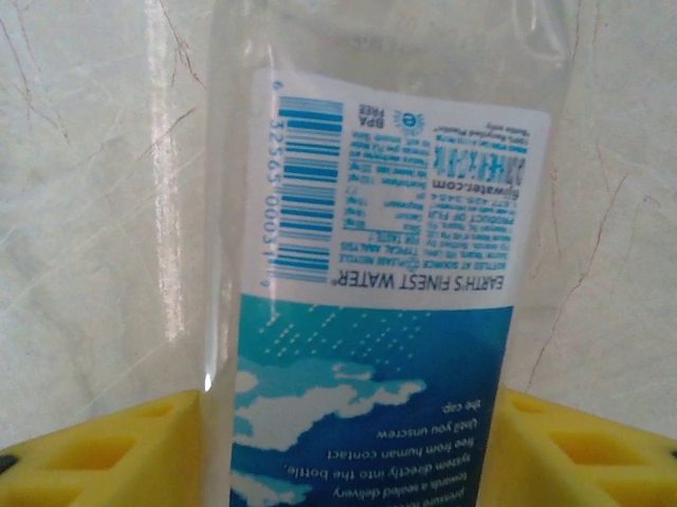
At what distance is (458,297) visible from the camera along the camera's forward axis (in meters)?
0.070

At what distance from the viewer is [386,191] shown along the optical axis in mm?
66

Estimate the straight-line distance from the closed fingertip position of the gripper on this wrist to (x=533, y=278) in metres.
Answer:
0.062

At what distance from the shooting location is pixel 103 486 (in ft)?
0.184

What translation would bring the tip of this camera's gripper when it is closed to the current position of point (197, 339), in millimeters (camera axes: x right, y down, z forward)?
(-39, -12, 22)

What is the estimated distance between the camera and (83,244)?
11.0cm

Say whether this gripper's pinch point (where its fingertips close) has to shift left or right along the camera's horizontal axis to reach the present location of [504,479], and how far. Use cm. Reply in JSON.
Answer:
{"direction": "right", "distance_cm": 3.0}

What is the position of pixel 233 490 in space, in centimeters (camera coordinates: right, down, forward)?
(-1.7, 3.9, 6.9)

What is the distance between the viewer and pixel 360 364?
67mm

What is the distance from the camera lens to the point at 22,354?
11.6 cm

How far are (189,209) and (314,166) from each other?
0.056m

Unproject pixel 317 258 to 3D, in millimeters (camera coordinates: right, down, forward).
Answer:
(-2, 1, 65)

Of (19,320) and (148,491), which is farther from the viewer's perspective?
(19,320)

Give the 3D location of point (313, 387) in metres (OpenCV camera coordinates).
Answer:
(-0.003, 0.021, 0.066)

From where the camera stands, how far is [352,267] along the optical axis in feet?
0.215

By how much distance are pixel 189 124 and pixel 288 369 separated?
0.226 feet

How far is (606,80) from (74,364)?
159 millimetres

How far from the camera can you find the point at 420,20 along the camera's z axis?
0.319ft

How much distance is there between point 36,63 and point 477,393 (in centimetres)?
12.4

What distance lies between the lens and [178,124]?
4.05 inches

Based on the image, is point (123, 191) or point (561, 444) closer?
point (561, 444)

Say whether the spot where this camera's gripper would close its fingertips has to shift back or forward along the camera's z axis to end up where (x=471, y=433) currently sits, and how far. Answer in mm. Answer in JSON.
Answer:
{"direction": "back", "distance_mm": 18}

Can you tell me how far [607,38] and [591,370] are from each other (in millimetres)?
87

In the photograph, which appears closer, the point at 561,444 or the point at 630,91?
the point at 561,444

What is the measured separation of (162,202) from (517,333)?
0.333 feet
